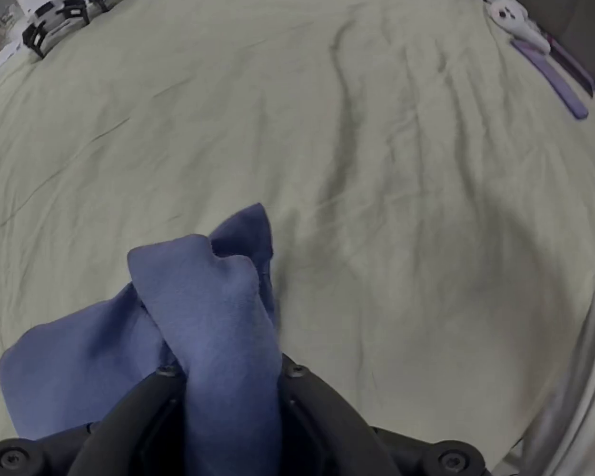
The depth of the surface at (300, 338) is 14 cm.
Measured point to point, the surface at (147, 101) and the surface at (263, 113) are 12 cm apart.
The estimated depth of the surface at (147, 101) from the camera is 20 cm.
A string stretched from the surface at (305, 145) to the surface at (360, 335) would measure 13 cm.
